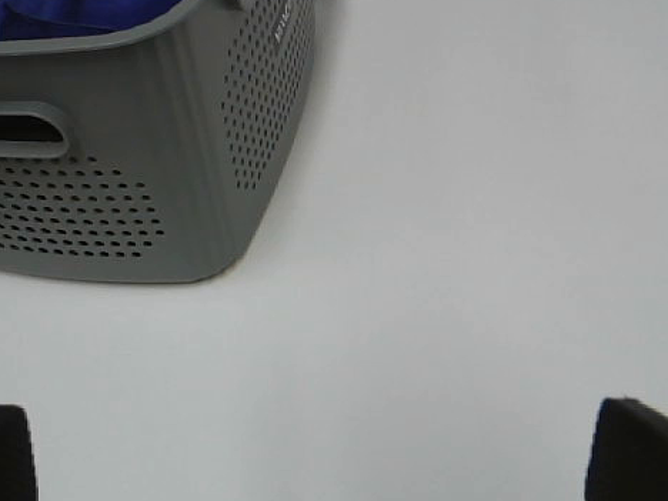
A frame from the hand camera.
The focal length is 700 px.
The grey perforated basket at column 144, row 170 lies ahead of the gripper tips, along the gripper axis, by 10.6 inches.
To line the gripper up with the grey perforated basket at column 144, row 170, it needs to move 3.3 inches to the left.
